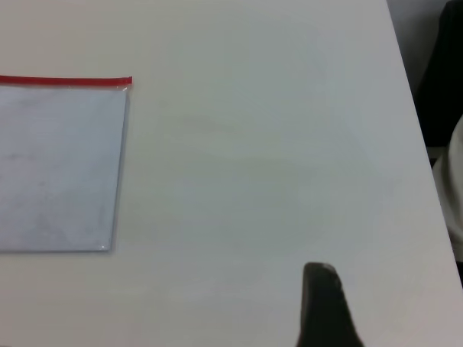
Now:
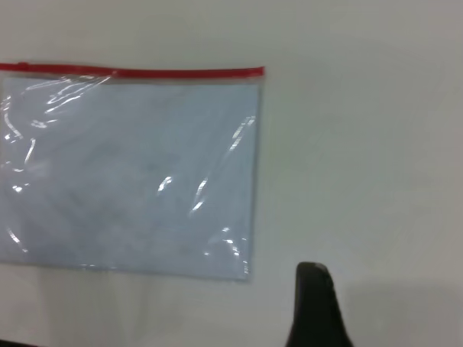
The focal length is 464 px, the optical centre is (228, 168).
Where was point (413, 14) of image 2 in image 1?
[251, 50]
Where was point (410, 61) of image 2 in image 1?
[251, 81]
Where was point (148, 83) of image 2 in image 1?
[18, 87]
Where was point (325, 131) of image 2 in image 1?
[185, 127]
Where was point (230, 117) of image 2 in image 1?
[99, 116]
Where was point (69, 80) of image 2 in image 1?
out of view
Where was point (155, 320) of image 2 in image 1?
[7, 299]
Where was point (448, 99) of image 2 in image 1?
[281, 107]
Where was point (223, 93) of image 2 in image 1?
[93, 97]
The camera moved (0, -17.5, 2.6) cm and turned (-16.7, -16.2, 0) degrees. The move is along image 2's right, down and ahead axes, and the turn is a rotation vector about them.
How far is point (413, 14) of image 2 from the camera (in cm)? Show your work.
Match in image 1: (251, 50)
Lens distortion: small
With the camera's turn undone = (251, 50) rotated by (16.7, 16.2, 0) degrees = (402, -125)
Parallax in y = -125 − 14 = -139 px
Pixels from centre = -125 − 168 = -293 px
Depth = (focal length × move down − pixels from centre × move ahead) / parallax = (464 × (-17.5) − (-293) × 2.6) / (-139) = (-8120 − (-761.8)) / (-139) = -7358.2 / (-139) = 52.9 cm
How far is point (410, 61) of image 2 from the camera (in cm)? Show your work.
Match in image 1: (251, 81)
Lens distortion: small
With the camera's turn undone = (251, 81) rotated by (16.7, 16.2, 0) degrees = (400, -83)
Parallax in y = -83 − 61 = -144 px
Pixels from centre = -83 − 168 = -251 px
Depth = (focal length × move down − pixels from centre × move ahead) / parallax = (464 × (-17.5) − (-251) × 2.6) / (-144) = (-8120 − (-652.6)) / (-144) = -7467.4 / (-144) = 51.9 cm
